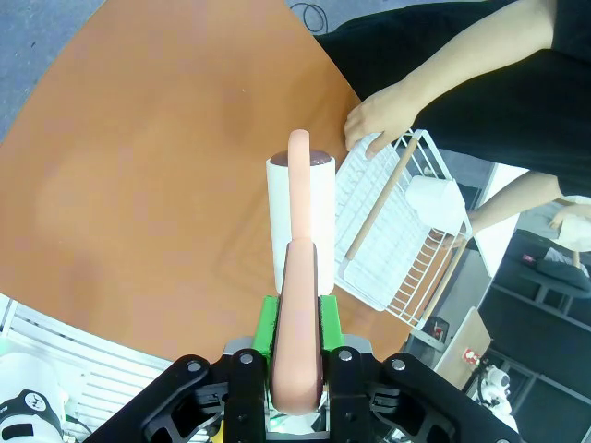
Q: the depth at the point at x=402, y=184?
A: 0.775 meters
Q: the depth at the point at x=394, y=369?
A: 0.099 meters
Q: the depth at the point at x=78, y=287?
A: 0.399 meters
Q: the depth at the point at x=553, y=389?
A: 2.937 meters
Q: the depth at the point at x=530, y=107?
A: 0.458 meters
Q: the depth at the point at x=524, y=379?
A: 3.313 meters
